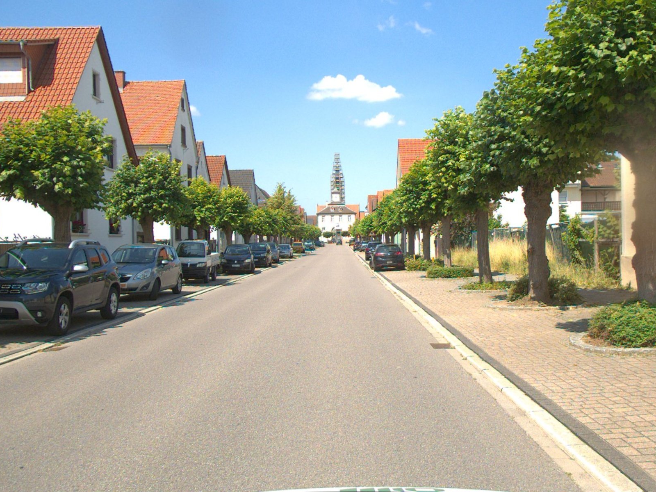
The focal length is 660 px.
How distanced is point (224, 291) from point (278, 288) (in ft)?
6.04

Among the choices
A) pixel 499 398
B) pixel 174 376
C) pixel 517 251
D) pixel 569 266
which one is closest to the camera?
pixel 499 398

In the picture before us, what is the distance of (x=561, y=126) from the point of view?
8.93 meters

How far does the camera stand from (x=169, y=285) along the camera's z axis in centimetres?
2084

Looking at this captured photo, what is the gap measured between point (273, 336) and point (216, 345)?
1.12 meters

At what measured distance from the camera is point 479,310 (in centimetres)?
1402

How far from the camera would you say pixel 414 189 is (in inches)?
1032

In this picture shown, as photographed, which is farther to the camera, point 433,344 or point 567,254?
point 567,254

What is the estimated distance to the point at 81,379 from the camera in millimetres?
8245

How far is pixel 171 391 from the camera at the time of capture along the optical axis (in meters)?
7.13

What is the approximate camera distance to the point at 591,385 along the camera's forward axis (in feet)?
22.3

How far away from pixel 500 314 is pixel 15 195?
11.4 m

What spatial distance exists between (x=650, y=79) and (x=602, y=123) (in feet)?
2.97

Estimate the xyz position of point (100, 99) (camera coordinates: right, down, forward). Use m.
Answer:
(-10.05, -6.16, 29.69)

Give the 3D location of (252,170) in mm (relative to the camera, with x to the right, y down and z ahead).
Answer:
(-8803, -8371, 77636)

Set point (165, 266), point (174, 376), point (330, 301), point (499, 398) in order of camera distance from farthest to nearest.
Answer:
point (165, 266), point (330, 301), point (174, 376), point (499, 398)

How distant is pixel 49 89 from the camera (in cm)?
2644

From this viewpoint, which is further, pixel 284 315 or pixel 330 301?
pixel 330 301

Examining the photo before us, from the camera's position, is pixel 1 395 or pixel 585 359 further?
pixel 585 359

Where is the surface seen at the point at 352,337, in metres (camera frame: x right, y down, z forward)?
(0.41, 1.43, 10.86)

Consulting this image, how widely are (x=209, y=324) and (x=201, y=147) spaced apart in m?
39.7

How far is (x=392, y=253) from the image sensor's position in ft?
119

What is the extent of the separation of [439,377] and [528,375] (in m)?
1.03
